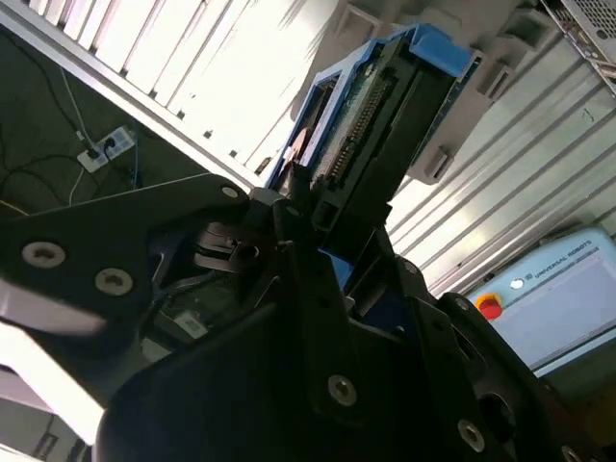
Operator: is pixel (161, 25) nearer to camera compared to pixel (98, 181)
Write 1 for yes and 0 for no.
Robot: 1
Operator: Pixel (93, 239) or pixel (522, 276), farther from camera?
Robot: pixel (522, 276)
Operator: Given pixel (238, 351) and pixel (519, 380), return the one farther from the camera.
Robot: pixel (519, 380)
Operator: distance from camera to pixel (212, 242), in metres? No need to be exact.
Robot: 0.11
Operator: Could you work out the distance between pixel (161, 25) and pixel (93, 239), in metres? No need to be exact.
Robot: 0.44
